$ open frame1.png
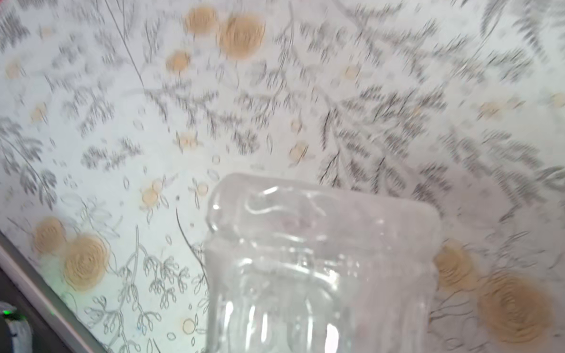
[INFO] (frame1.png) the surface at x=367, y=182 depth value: 212 millimeters
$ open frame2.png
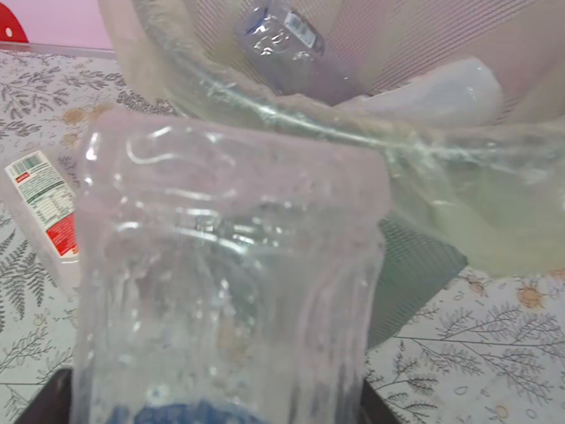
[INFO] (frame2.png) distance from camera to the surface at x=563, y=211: 154 millimeters
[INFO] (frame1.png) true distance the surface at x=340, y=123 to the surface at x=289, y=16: 97 millimeters
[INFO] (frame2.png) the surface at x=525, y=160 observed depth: 143 millimeters
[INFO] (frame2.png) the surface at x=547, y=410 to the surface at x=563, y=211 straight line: 306 millimeters
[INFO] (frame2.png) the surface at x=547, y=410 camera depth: 400 millimeters
